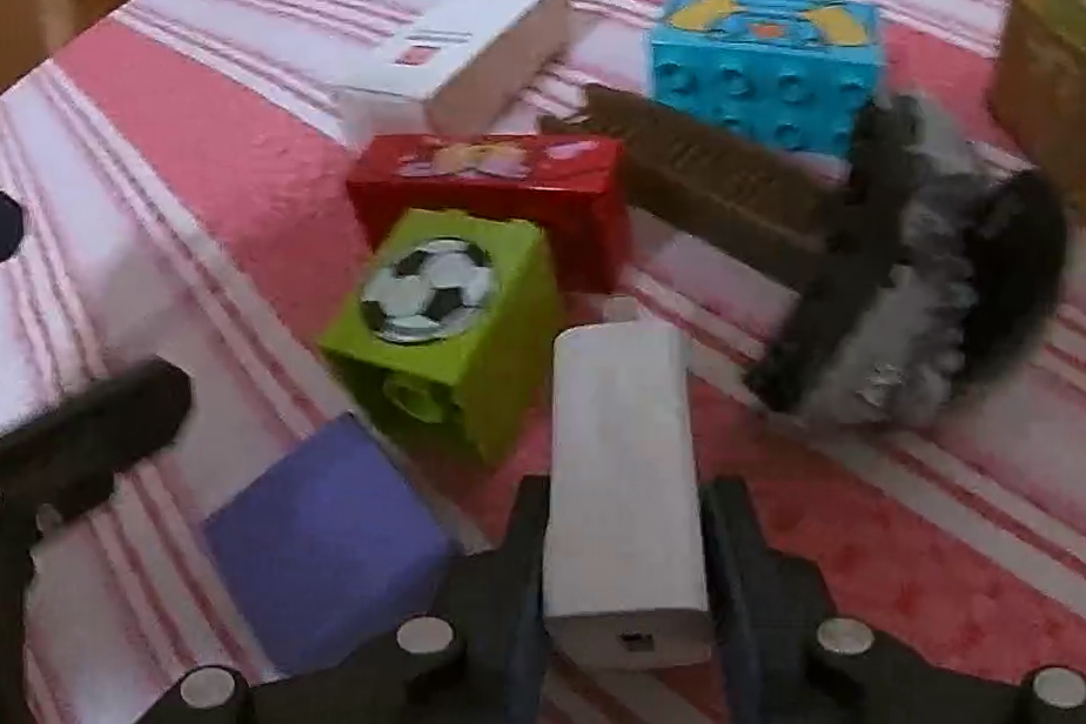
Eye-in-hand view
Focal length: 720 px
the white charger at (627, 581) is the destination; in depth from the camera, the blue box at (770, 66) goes closer
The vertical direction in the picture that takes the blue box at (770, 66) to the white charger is down.
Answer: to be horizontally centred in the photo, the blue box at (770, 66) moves left.
